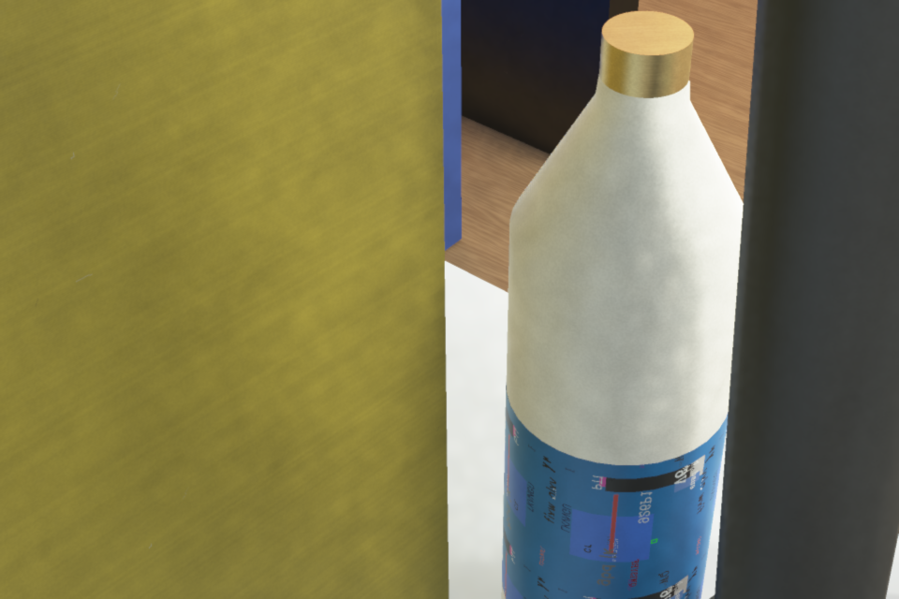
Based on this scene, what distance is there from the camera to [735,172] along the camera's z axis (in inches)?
81.85

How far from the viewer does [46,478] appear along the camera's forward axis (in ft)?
1.358

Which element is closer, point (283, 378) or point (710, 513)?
point (283, 378)

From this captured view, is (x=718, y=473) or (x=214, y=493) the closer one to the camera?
(x=214, y=493)

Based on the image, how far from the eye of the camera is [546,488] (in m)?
0.573

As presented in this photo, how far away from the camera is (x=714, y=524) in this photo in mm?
734

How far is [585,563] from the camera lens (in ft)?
1.925

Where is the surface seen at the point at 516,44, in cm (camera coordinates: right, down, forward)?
(9.3, -35.3, 205.0)

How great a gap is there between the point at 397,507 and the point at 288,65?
20.5 cm

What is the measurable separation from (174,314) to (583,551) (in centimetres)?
22.8

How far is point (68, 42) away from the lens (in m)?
0.354

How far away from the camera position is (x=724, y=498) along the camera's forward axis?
1.484 feet

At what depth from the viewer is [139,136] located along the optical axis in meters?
0.383

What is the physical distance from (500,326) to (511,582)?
0.811 ft

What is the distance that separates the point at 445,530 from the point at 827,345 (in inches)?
9.90

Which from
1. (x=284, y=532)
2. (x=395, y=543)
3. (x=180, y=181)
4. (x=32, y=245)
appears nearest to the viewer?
(x=32, y=245)

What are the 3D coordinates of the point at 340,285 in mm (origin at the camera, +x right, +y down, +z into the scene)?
(-35, -4, 472)
